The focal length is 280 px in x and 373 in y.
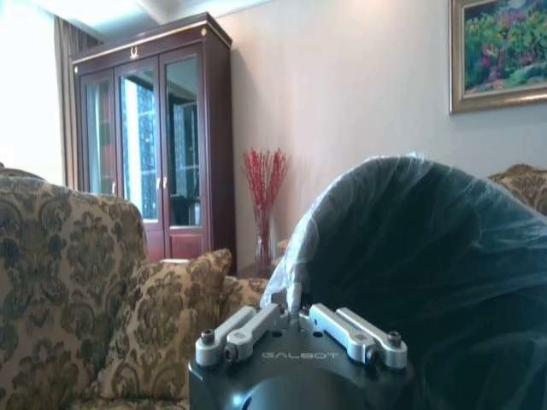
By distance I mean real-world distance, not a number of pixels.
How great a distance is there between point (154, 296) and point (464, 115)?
2.21m

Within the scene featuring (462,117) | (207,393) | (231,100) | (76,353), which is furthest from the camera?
(231,100)

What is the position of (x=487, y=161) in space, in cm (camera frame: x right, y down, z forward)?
(151.1, -24.3, 196.7)

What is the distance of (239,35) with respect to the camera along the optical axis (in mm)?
2603

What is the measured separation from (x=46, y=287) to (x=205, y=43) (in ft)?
6.00

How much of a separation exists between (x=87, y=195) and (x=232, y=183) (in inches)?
60.69

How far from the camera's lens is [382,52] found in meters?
2.19

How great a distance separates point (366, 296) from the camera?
0.25 metres

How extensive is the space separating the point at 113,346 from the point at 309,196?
5.578 feet

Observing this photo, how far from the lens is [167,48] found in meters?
2.36

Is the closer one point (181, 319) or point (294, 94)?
point (181, 319)

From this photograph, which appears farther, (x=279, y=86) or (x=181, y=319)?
(x=279, y=86)

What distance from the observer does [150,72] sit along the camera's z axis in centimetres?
244.4

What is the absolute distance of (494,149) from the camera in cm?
195.4

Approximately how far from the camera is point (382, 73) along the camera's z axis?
2.20 meters

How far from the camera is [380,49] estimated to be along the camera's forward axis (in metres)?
2.19

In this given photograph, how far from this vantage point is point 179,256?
2.31m

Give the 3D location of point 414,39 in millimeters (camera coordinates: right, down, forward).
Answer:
(1057, -958, 2115)

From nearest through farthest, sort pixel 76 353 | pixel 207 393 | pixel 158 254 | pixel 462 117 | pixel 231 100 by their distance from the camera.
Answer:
pixel 207 393 < pixel 76 353 < pixel 462 117 < pixel 158 254 < pixel 231 100

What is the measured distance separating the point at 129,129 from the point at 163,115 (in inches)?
17.03

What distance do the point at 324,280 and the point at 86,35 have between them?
3715 millimetres

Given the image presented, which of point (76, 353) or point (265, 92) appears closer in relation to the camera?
point (76, 353)

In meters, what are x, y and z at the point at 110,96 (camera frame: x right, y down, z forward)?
(-1.549, -0.770, 2.594)
